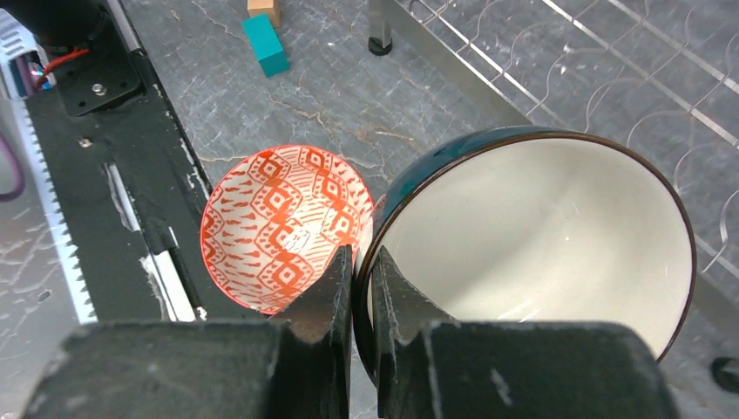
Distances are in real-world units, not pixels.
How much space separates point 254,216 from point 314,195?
4.9 centimetres

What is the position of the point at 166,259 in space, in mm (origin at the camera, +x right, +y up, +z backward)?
(-162, -39, -301)

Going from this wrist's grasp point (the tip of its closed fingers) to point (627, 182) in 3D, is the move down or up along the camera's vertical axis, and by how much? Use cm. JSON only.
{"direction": "up", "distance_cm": 2.6}

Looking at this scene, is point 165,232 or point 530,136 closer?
point 530,136

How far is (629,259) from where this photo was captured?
5.39 inches

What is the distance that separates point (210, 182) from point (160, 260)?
7.5 cm

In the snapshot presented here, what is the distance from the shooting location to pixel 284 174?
0.287 meters

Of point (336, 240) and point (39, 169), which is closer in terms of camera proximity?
point (336, 240)

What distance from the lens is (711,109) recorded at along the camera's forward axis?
33.0 centimetres

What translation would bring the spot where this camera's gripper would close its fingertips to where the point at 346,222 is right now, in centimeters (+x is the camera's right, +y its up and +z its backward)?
(-1.5, 0.8, -13.8)

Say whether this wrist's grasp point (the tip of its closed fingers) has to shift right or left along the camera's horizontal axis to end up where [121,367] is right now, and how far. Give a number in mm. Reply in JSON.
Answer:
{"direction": "left", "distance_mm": 19}

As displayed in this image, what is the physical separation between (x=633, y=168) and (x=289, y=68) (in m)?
0.315

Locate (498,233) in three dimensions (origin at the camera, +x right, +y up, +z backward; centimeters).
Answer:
(5.4, -0.9, -15.4)

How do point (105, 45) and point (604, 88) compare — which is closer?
point (604, 88)

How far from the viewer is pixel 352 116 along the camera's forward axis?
34.0cm

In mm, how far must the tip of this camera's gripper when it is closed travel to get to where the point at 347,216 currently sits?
139

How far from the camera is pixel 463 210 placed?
14.7 cm

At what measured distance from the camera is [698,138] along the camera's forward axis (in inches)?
12.65

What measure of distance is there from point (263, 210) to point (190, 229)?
0.225 ft

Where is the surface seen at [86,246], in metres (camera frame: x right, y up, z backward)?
(-0.229, -0.029, -0.304)

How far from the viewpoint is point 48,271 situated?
299 millimetres

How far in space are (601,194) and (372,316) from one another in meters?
0.103

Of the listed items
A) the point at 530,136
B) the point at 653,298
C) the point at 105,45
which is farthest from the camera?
the point at 105,45

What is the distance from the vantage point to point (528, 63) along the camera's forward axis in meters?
0.352

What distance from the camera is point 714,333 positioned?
0.271 m

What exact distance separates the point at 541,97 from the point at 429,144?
4.49 inches

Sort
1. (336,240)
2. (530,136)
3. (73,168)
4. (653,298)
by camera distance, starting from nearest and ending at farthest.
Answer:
(530,136) → (653,298) → (336,240) → (73,168)
